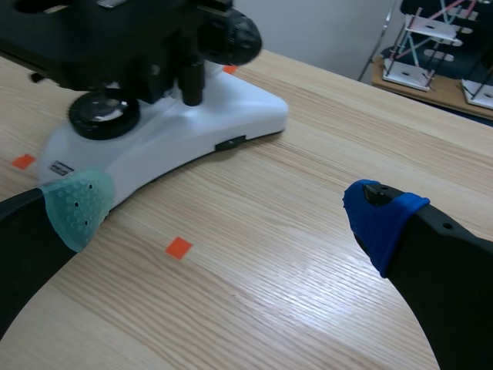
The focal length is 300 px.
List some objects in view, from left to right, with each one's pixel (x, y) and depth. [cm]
1. orange square sticker: [25, 161], 34.2 cm
2. white and black microscope: [160, 99], 31.8 cm
3. white tiered model structure: [169, 134], 31.0 cm
4. orange square sticker: [179, 247], 29.6 cm
5. orange square sticker: [230, 69], 50.0 cm

